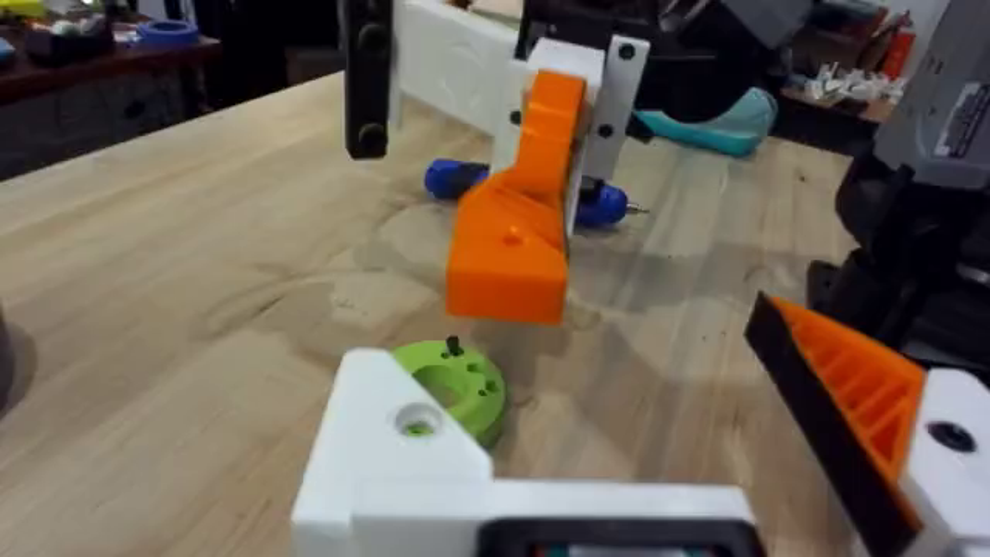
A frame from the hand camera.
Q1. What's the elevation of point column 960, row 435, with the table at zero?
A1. It's 22.0 cm up.

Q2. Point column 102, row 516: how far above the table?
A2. Its height is 0.0 cm.

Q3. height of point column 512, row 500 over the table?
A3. It's 22.0 cm up.

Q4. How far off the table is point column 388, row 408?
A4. It's 21.0 cm up.

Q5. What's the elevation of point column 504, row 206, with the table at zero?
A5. It's 18.5 cm up.

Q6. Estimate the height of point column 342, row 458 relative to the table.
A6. Its height is 21.1 cm.

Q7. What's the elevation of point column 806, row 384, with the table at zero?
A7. It's 20.6 cm up.

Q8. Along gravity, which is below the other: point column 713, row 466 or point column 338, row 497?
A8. It's point column 713, row 466.

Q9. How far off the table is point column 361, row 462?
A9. Its height is 21.1 cm.

